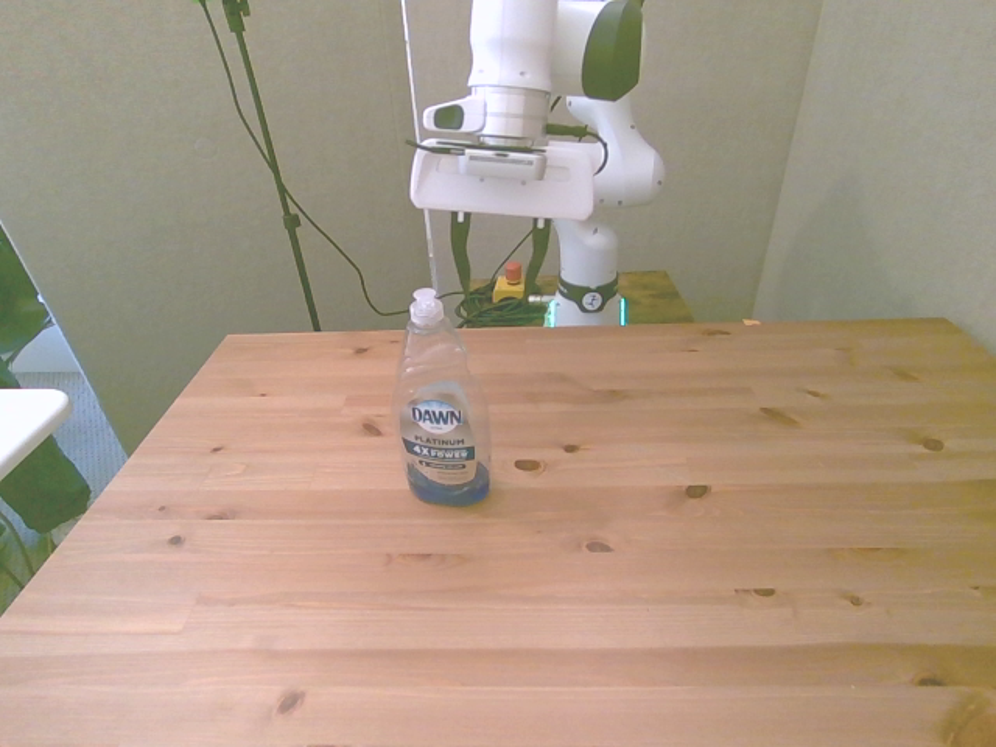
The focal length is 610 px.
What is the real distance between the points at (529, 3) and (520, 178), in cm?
15.6
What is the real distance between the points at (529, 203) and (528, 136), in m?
0.068
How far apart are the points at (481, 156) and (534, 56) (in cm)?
10.6
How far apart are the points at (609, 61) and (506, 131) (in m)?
0.140
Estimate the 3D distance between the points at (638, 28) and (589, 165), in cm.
15.1
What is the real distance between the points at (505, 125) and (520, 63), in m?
0.057
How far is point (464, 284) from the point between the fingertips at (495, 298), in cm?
4.1
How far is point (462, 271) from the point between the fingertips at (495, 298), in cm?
5.0
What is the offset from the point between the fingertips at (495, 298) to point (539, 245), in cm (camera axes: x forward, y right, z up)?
-3.4, 4.8, 5.4
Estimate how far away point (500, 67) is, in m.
0.582
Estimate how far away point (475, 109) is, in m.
0.597
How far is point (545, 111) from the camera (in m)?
0.611
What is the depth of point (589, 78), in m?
0.651
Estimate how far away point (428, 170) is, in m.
0.638
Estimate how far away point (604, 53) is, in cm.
62.8
